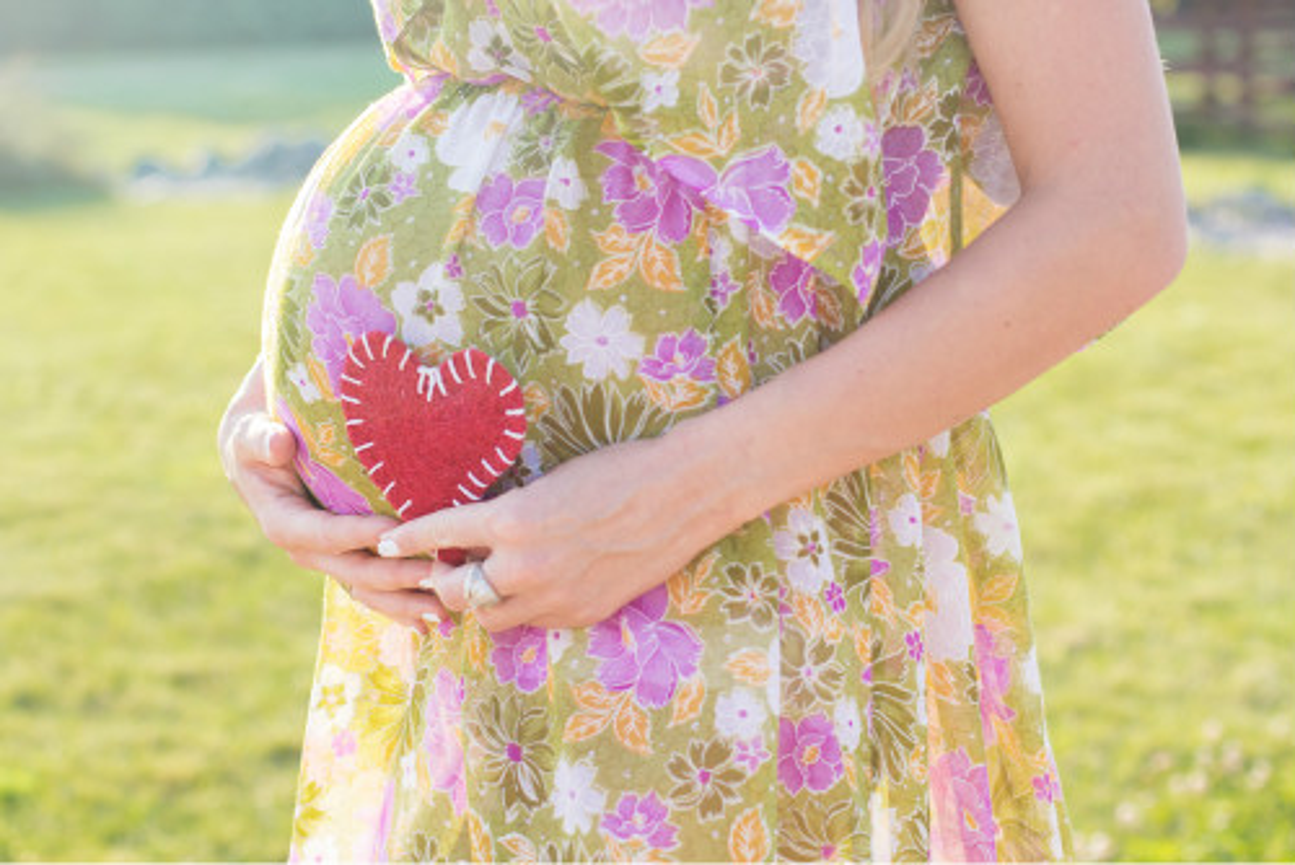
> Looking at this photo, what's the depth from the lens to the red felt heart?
38.7 inches
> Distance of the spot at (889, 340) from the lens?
36.5 inches
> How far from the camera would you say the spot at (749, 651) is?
38.3 inches
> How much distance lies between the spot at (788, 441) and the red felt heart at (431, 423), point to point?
6.8 inches
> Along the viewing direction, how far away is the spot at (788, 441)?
36.8 inches
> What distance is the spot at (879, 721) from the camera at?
40.6 inches
